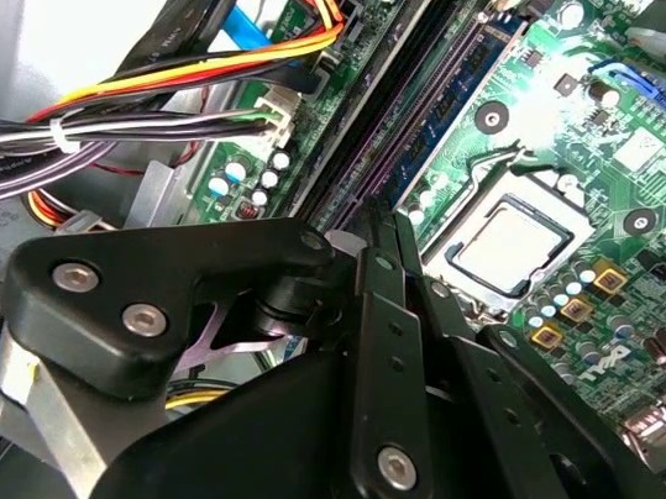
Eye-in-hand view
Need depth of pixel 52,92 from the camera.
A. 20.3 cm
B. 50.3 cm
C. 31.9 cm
A.
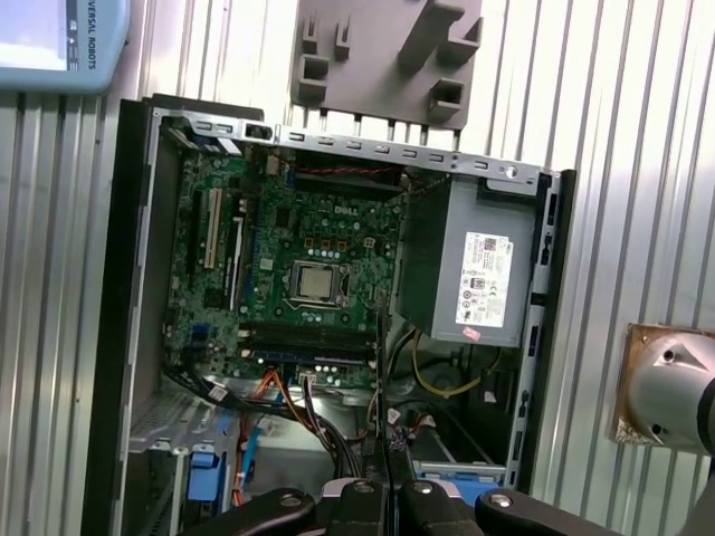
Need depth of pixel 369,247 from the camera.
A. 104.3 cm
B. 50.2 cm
B.
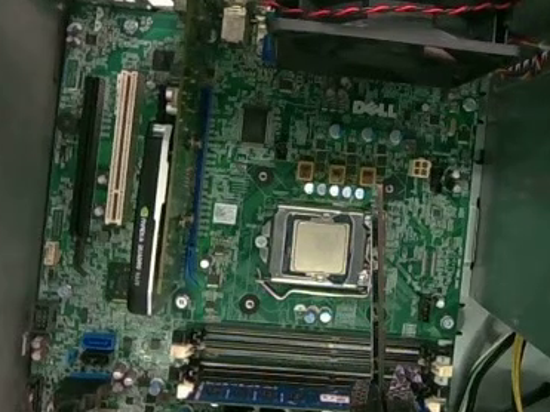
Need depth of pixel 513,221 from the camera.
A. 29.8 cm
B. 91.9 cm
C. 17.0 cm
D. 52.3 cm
A.
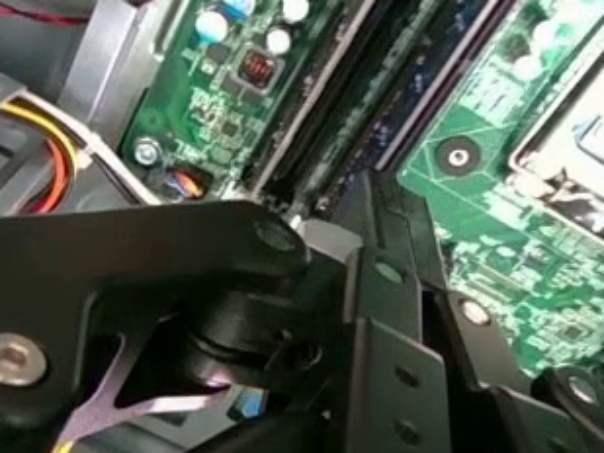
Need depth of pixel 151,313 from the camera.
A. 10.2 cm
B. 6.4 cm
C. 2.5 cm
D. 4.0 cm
A.
